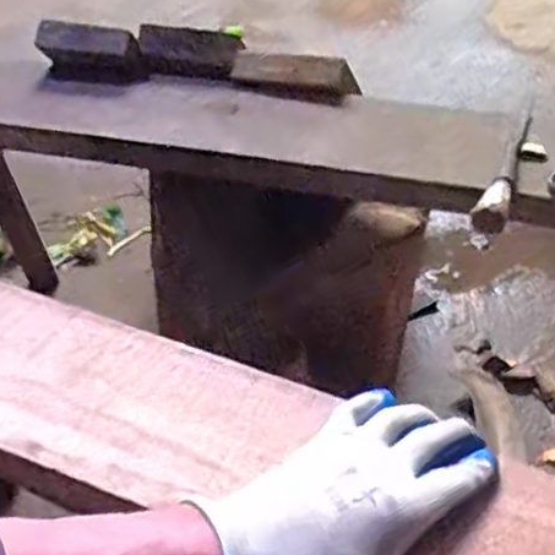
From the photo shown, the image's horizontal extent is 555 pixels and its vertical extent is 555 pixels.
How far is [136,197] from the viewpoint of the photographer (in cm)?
159.4

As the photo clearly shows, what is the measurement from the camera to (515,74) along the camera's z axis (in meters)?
1.99

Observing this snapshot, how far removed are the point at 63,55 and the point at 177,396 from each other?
62.2cm

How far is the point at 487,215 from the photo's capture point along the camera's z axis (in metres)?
0.72

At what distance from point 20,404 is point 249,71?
0.54 meters

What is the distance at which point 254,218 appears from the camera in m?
0.92

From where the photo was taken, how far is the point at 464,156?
812mm

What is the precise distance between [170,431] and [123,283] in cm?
100.5

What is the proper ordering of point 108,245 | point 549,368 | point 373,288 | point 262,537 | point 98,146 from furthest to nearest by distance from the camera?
point 108,245 → point 549,368 → point 373,288 → point 98,146 → point 262,537

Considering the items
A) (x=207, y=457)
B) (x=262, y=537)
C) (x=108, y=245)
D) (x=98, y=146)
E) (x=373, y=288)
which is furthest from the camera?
(x=108, y=245)

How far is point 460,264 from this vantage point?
1.45 meters

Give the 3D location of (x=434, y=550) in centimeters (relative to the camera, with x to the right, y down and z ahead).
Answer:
(8.6, 15.0, 43.6)

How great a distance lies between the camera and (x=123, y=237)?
1.51 metres

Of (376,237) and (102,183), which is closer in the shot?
(376,237)

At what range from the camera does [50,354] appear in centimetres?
57.5

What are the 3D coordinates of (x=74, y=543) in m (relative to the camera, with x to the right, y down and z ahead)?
(-0.093, 0.121, 0.363)

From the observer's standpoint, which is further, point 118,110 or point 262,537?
point 118,110

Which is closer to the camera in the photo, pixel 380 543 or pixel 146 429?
pixel 380 543

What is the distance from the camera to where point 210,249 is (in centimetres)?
95.6

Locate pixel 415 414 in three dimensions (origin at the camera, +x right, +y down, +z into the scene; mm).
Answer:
(84, 84, 484)

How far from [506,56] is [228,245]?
1412 mm

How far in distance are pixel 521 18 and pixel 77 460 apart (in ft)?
7.28

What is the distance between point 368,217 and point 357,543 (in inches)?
22.25
